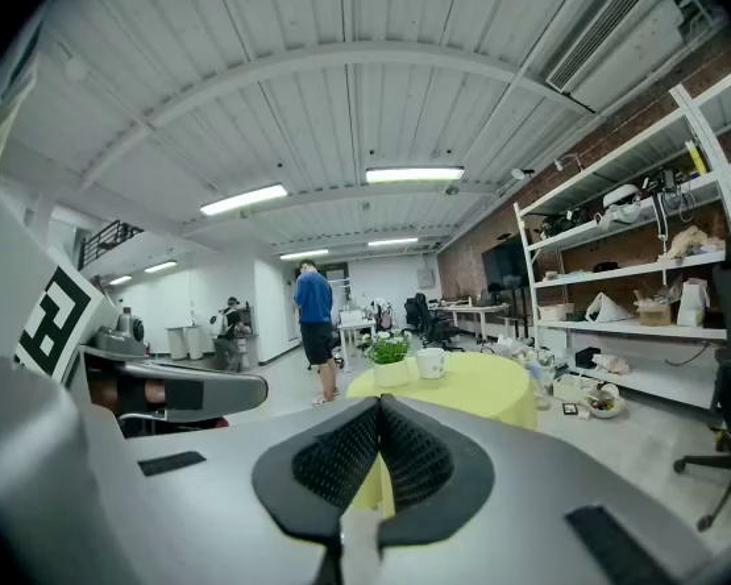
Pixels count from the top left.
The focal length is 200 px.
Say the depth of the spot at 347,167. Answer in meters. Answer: about 2.758 m
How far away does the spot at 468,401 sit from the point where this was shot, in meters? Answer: about 0.463 m
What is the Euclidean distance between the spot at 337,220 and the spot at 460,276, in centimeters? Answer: about 378.6 cm
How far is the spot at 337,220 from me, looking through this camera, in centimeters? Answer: about 450.1 cm
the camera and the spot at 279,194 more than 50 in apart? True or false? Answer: true
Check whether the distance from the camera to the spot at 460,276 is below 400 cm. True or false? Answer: false
